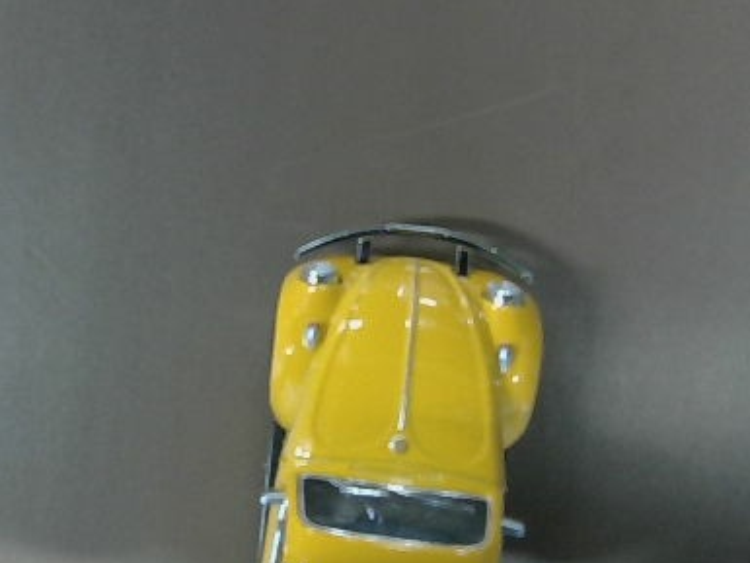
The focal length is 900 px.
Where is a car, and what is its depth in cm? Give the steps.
Location: (396, 497)
Opposite edges: (261, 500), (500, 520)
Size in pixels = sqrt((500 - 261)^2 + (520 - 500)^2) = 240 px
Actual size: about 4.0 cm
Distance from the camera = focal length * actual size / size in pixels = 900 * 4.0 / 240 = 15.0 cm
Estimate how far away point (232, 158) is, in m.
0.18
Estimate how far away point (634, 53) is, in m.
0.17
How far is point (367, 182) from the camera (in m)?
0.18
